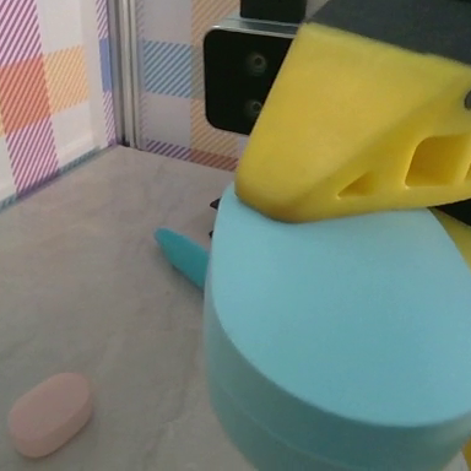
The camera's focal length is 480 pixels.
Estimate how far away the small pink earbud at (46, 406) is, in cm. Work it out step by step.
Physical size ≈ 4.4 cm
Opposite edges: (33, 388), (70, 439)
Apparent size = √((70 − 33)² + (439 − 388)²) = 63 px
Distance = focal length × physical size / apparent size = 480 × 4.4 / 63 = 33.5 cm
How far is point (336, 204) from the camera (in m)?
0.079
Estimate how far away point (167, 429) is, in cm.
34.1
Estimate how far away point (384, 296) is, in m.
0.067
